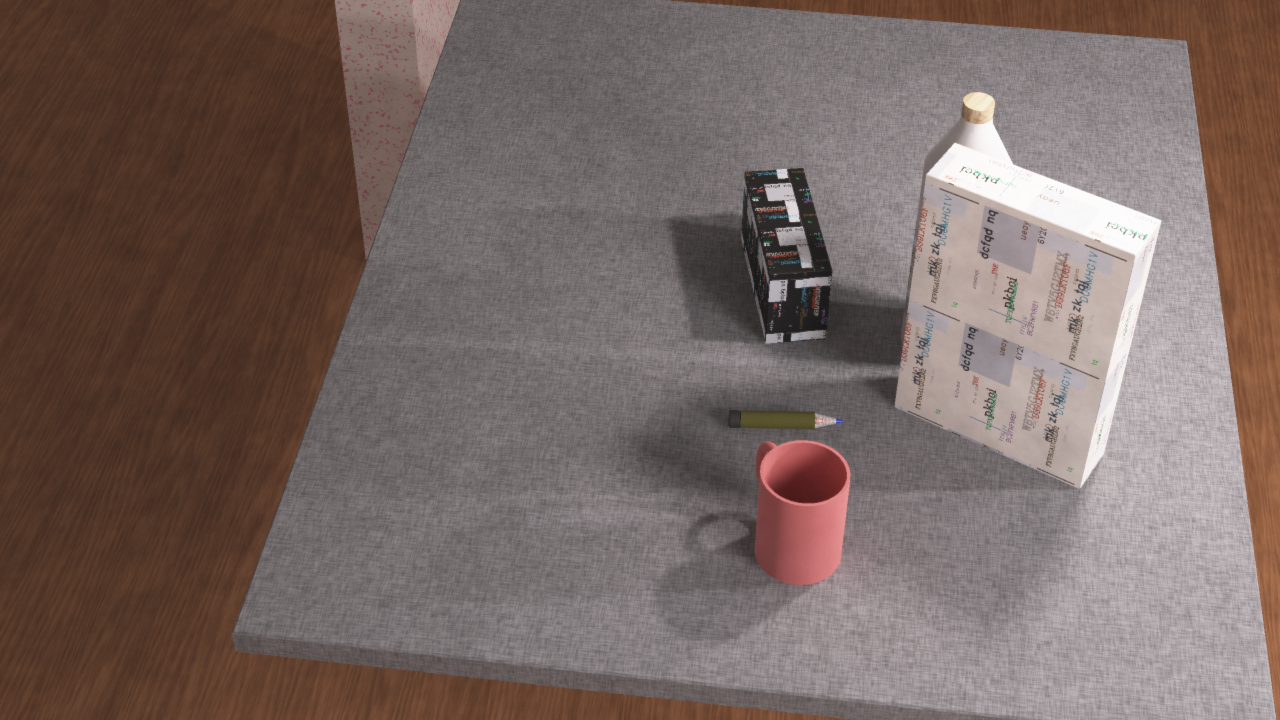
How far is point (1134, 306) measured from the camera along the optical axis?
178.3 cm

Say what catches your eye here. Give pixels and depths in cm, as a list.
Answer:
- mug [800, 528]: 176.3 cm
- marker [779, 419]: 195.4 cm

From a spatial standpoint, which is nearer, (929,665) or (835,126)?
(929,665)

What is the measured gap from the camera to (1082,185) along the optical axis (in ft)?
7.415

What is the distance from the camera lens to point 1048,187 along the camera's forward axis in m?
1.767

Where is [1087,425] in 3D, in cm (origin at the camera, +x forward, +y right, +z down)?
(185.1, 42.9, 6.3)

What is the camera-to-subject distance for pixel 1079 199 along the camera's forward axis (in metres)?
1.755

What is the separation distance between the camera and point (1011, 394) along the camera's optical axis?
1.884 m

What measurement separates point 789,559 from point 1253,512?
133.3 centimetres

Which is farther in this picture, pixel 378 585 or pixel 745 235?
pixel 745 235

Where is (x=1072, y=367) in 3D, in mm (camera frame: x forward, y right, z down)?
(1819, 407, 7)

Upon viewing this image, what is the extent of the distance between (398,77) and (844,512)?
1463 millimetres

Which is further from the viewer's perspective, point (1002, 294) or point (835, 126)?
point (835, 126)

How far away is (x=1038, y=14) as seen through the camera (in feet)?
12.612

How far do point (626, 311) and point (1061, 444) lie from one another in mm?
494

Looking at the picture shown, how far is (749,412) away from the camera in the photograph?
1.958 meters

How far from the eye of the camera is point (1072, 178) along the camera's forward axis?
2.270 meters

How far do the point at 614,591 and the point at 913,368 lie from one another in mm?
387
